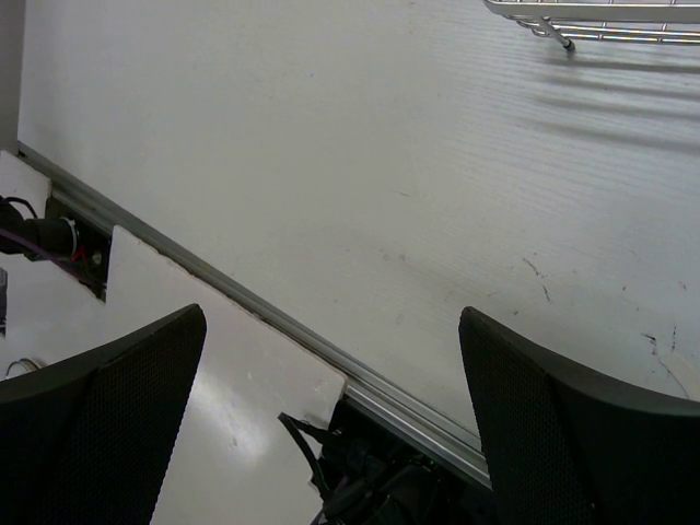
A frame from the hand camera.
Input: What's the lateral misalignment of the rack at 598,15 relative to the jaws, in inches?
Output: 4.6 inches to the right.
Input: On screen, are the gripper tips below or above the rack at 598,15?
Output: Below.
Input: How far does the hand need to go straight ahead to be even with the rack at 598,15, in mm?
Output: 130 millimeters.
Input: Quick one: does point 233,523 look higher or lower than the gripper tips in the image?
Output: Lower.
